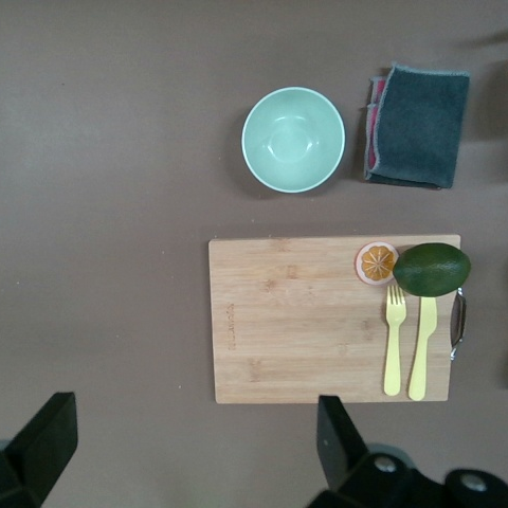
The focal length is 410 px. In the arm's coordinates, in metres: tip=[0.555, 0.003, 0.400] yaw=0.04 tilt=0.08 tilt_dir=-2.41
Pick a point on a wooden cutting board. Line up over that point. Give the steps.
Wooden cutting board: at (300, 327)
Spot straight below the gripper: (234, 251)
Error right in the picture ≈ 0.089 m
Error up in the picture ≈ -0.107 m
Picture right, in the arm's axes = (cos(yaw), sin(yaw)) = (cos(0.04), sin(0.04)) = (0.999, 0.040)
Picture up, in the arm's axes = (-sin(yaw), cos(yaw)) = (-0.040, 0.999)
Move = error right × picture right + error up × picture up = 0.089 × (0.999, 0.040) + (-0.107) × (-0.040, 0.999) = (0.093, -0.103) m
New position = tip + move = (0.555, 0.003) + (0.093, -0.103) = (0.648, -0.100) m
Length of the move = √(0.093² + (-0.103)²) = 0.139 m
Lined up before moving (within 0.02 m)? 0.139 ≥ 0.02, so no
